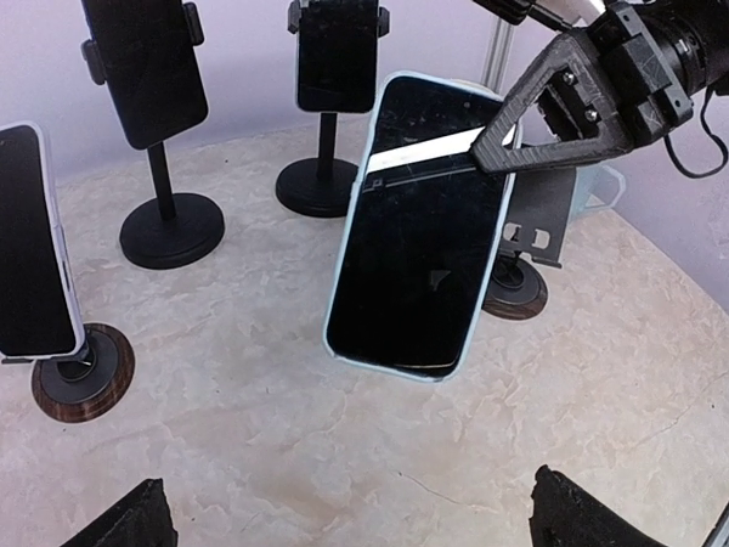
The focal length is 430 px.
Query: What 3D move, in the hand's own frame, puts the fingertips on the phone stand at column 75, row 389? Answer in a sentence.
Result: The fingertips will meet the phone stand at column 75, row 389 after a gripper-frame move of 205 mm left, 100 mm down and 154 mm forward.
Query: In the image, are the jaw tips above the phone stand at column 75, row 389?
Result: No.
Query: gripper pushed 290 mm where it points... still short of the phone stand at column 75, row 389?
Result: no
